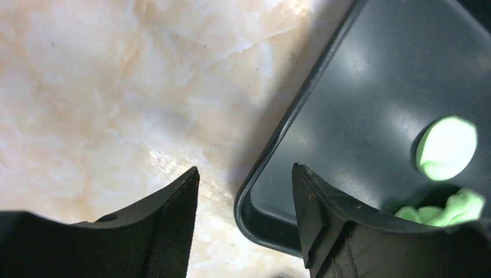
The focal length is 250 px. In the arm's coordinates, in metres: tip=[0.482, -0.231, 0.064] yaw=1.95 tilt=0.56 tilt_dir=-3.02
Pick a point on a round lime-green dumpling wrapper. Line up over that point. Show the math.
Round lime-green dumpling wrapper: at (447, 146)
Going straight down, the gripper lands at: (240, 146)
Error right in the picture ≈ 0.186 m
Error up in the picture ≈ -0.009 m
Picture right, in the arm's axes = (cos(yaw), sin(yaw)) = (cos(1.95), sin(1.95)) = (-0.370, 0.929)
Picture up, in the arm's axes = (-sin(yaw), cos(yaw)) = (-0.929, -0.370)
Move = error right * picture right + error up * picture up = 0.186 * (-0.370, 0.929) + (-0.009) * (-0.929, -0.370) = (-0.060, 0.176) m
Goal = tip + move = (0.482, -0.231) + (-0.060, 0.176) = (0.422, -0.055) m
Distance to move = sqrt((-0.060)^2 + 0.176^2) = 0.186 m
Lined up before moving (within 0.02 m)? 0.186 >= 0.02, so no
